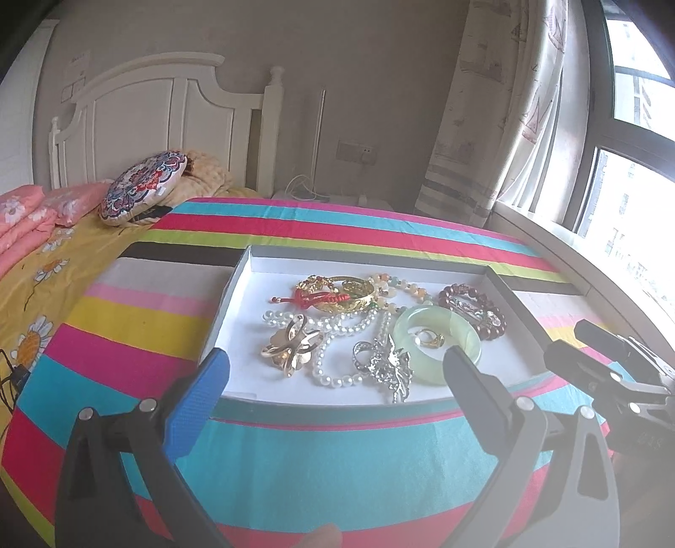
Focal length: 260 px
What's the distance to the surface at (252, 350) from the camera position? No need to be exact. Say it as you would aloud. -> Seventeen centimetres.
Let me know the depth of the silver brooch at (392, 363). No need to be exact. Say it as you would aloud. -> Sixteen centimetres.
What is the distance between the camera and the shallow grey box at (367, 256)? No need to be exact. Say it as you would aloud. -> Twenty-seven centimetres.
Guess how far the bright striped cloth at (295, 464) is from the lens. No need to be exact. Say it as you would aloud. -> Eleven centimetres.
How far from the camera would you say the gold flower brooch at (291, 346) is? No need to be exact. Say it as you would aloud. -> Sixteen centimetres.
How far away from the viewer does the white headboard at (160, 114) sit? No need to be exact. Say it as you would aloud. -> Seventy-eight centimetres.
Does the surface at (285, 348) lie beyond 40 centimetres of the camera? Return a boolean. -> False
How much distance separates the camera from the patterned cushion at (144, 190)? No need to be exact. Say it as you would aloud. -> Fifty-eight centimetres.
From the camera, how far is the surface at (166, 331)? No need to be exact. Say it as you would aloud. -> Eighteen centimetres.
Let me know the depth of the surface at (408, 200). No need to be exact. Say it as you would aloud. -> One hundred fourteen centimetres.
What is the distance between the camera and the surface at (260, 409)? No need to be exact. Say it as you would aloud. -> Twelve centimetres.
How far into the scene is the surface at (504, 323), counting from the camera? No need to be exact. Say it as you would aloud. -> Twenty-two centimetres.
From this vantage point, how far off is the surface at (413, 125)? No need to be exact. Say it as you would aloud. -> Ninety-five centimetres.
